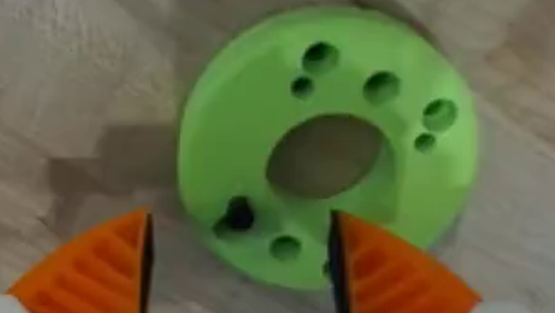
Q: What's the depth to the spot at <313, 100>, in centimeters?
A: Maybe 18.5 cm.
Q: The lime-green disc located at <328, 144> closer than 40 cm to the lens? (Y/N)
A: Y
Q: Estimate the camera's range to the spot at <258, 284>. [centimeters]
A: That's 23.6 cm.
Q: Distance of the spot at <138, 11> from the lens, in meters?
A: Close to 0.188 m.
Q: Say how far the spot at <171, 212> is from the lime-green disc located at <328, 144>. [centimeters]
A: Estimated: 5.5 cm.
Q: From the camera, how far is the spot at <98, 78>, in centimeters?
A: Around 19.5 cm.
